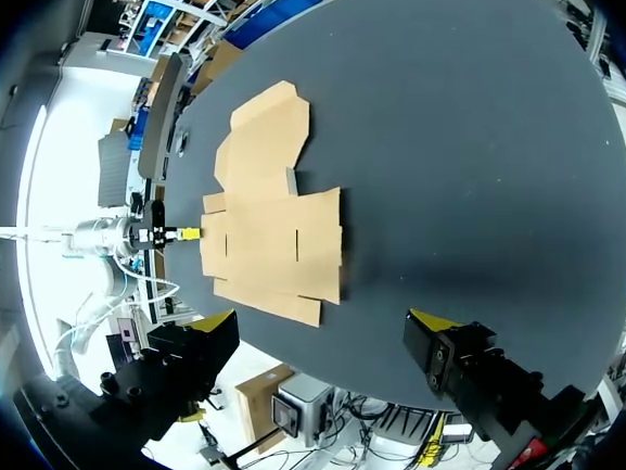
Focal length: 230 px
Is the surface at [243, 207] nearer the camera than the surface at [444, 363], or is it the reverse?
surface at [444, 363]
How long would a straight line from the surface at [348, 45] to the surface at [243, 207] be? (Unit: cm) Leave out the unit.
33.6
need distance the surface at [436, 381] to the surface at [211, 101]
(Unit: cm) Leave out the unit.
74.7
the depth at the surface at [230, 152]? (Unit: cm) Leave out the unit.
44.0
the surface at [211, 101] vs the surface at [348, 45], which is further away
surface at [211, 101]
